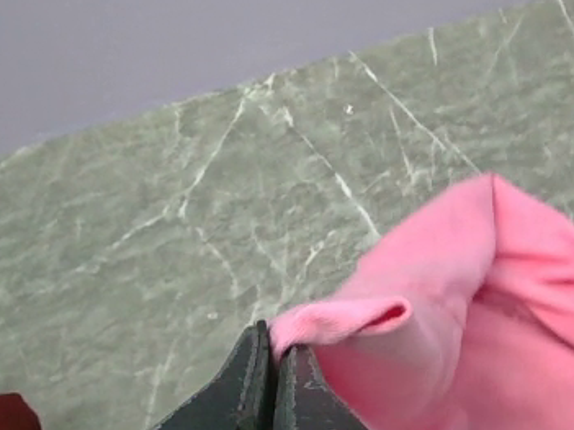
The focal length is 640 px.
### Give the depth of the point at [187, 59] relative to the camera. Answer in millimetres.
655 millimetres

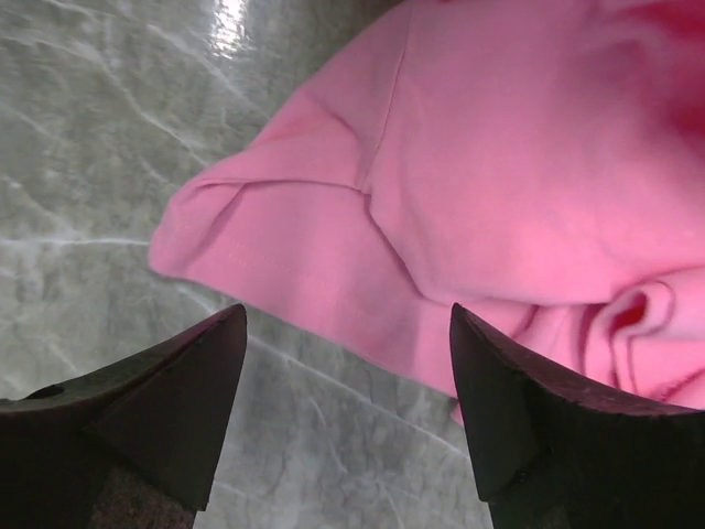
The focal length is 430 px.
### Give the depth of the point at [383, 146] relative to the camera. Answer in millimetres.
158 millimetres

